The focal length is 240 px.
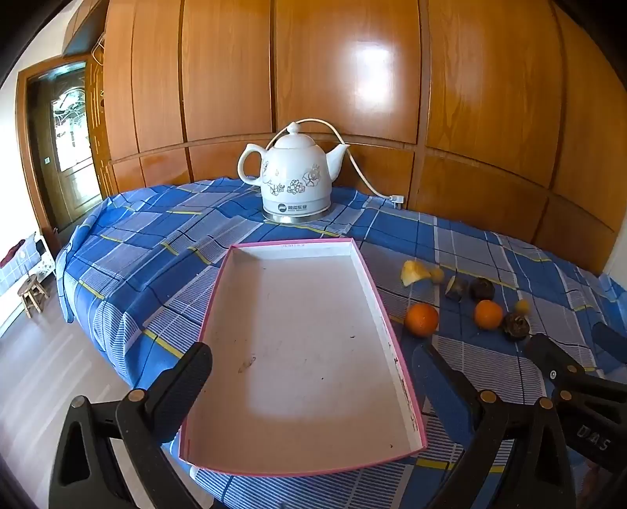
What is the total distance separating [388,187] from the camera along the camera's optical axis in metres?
0.56

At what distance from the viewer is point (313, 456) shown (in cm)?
15.0

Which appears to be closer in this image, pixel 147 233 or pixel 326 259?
pixel 326 259

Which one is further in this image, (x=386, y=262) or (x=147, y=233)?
(x=147, y=233)

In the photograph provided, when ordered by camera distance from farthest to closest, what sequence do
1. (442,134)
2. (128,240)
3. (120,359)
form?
(128,240) > (442,134) > (120,359)

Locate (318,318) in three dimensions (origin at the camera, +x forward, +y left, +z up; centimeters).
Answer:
(27.1, -0.7, -5.1)

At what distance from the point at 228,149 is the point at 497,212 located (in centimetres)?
79.5

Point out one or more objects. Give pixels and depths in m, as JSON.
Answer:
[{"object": "pink-rimmed tray", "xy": [403, 375], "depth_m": 0.185}]

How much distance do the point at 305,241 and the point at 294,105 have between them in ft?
1.38

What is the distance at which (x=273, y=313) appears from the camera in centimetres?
27.8

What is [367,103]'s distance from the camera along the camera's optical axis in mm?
450

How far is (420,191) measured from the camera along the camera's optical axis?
0.53 metres

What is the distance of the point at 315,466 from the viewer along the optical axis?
0.14m

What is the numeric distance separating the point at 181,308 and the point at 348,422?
0.796ft

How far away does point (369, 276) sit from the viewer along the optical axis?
0.937ft

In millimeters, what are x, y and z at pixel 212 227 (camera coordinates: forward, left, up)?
(451, 199, 93)

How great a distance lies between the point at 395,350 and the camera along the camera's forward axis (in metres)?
0.20

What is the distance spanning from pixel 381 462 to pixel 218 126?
0.85m
